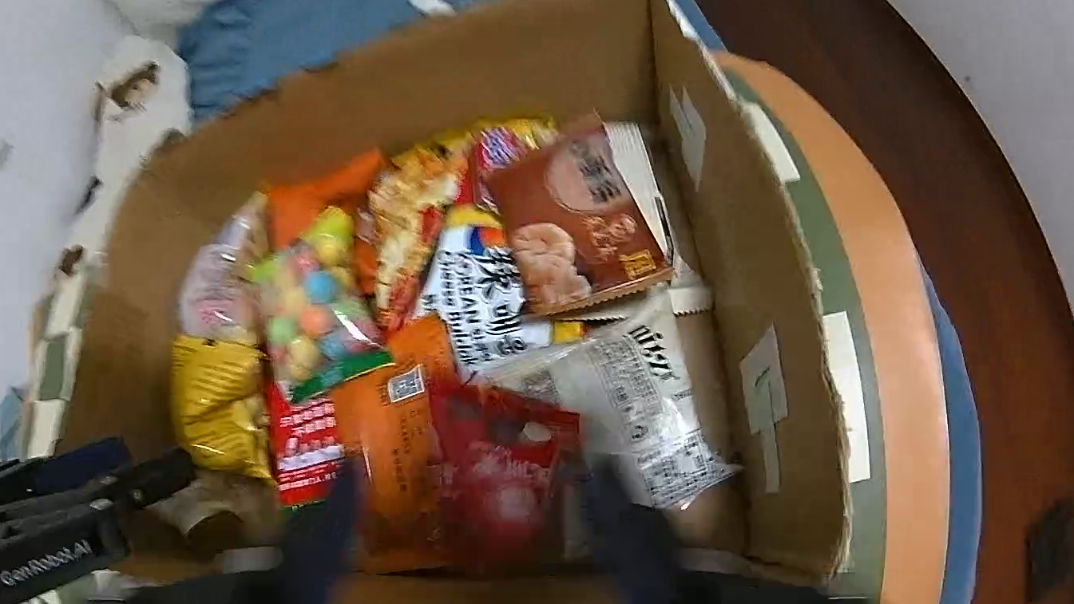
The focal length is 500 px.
> Would it be wrong to deny that the orange packet near column 382, row 408 is to the left of the brown packet near column 582, row 242, from the camera's perspective?
Yes
> Looking from the camera, where would a wedge on the orange packet near column 382, row 408 stop it from drifting sideways into the white packet near column 627, row 384, right or left?
Right
